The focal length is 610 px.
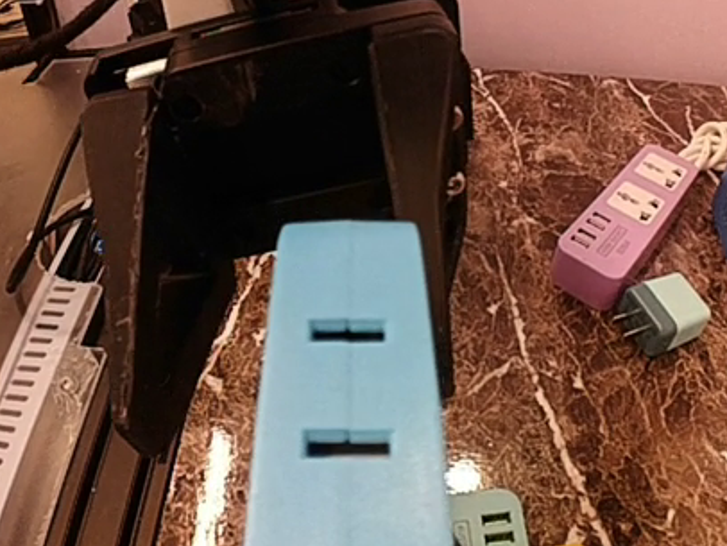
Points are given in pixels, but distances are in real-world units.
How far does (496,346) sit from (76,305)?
10.53 inches

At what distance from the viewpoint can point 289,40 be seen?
0.435ft

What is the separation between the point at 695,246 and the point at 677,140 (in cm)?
14.2

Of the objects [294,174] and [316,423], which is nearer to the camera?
[316,423]

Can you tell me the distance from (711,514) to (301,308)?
0.972 feet

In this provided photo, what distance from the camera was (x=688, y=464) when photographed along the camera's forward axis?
0.294 m

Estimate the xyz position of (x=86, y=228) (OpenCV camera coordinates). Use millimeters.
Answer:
(-207, -31, 427)

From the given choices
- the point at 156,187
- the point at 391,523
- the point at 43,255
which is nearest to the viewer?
the point at 391,523

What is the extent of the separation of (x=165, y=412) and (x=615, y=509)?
253mm

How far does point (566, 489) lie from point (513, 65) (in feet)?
1.583

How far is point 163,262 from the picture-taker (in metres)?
0.126

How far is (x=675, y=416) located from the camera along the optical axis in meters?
0.316

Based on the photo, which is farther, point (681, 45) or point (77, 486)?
point (681, 45)

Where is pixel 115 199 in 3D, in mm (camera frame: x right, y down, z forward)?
(-52, -15, 120)

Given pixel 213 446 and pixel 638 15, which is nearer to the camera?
pixel 213 446

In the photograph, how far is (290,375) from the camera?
3.01 inches

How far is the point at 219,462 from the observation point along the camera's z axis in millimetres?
306

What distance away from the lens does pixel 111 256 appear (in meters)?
0.116

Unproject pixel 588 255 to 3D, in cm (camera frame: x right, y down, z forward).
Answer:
(13.9, -0.9, 36.2)

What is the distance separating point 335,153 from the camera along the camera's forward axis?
6.25 inches

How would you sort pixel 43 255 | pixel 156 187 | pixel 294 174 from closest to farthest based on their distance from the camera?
pixel 156 187 → pixel 294 174 → pixel 43 255

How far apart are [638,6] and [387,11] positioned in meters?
0.572

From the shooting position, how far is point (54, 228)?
16.47 inches
